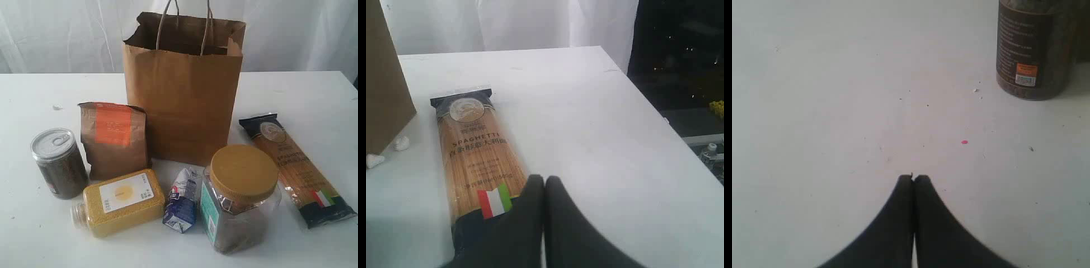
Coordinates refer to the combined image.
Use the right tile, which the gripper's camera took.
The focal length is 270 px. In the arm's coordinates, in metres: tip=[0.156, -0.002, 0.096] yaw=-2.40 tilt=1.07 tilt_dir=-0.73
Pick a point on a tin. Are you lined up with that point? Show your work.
Tin: pixel (1034, 46)
Spot straight below the gripper: (938, 266)
Gap right in the image ≈ 0.101 m
Gap up in the image ≈ 0.159 m
Image right, in the arm's axes = (cos(yaw), sin(yaw)) = (cos(-2.40), sin(-2.40)) = (-0.737, -0.675)
Image up, in the arm's axes = (-sin(yaw), cos(yaw)) = (0.675, -0.737)
Move = gap right * image right + gap up * image up = 0.101 * (-0.737, -0.675) + 0.159 * (0.675, -0.737) = (0.033, -0.185) m
Target = tip + move = (0.156, -0.002) + (0.033, -0.185) = (0.189, -0.187) m
Distance to move = sqrt(0.033^2 + (-0.185)^2) = 0.188 m
Lined up (within 0.02 m)? 0.188 >= 0.02, so no
